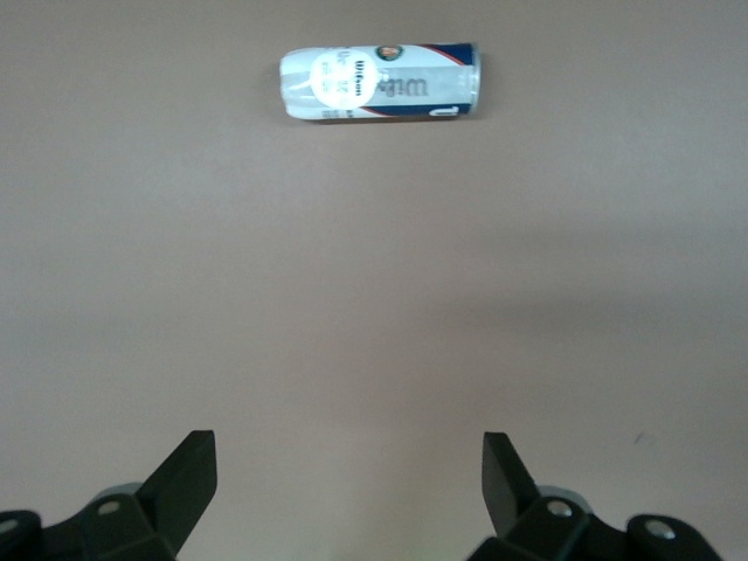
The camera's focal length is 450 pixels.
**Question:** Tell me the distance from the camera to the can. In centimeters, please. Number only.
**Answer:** 47.4

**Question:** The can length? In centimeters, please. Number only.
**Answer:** 21.0

